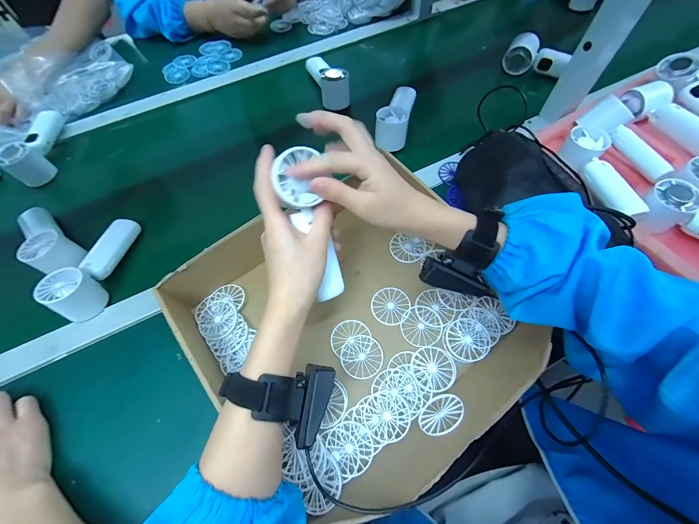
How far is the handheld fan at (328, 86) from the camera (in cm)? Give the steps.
Endpoints: (317, 56), (341, 111)
Actual size ≈ 11.9 cm
Size in the image = sqrt((341 - 317)^2 + (111 - 56)^2) = 60 px
Focal length ≈ 310 px
Depth = focal length * actual size / size in the image = 310 * 11.9 / 60 = 61.5 cm
